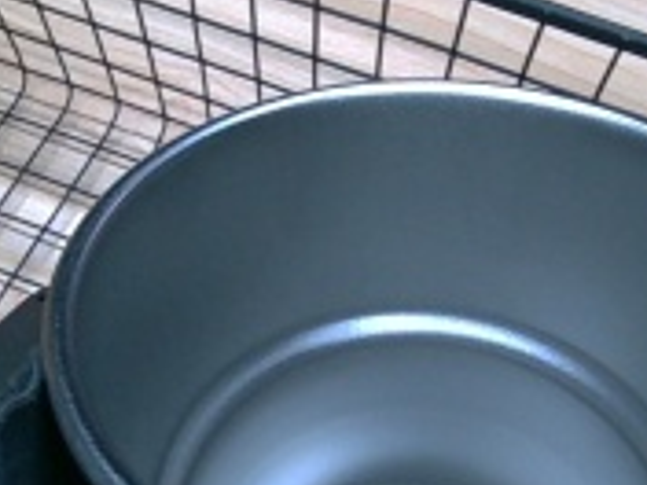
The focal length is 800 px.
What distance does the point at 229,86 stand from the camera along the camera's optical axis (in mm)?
210

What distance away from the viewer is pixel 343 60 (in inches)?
8.53

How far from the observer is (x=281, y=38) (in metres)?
0.220

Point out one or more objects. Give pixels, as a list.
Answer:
- steel cup (465, 406)

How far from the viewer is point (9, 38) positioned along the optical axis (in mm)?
195

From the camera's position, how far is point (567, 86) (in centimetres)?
21.6

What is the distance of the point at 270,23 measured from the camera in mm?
223

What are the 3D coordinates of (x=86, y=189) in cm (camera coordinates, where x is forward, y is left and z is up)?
(19.4, 5.6, 1.2)

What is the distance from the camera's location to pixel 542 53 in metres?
0.221

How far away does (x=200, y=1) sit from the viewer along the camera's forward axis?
8.91 inches

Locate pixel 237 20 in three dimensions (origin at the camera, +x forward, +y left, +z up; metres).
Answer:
(0.223, 0.023, 0.060)
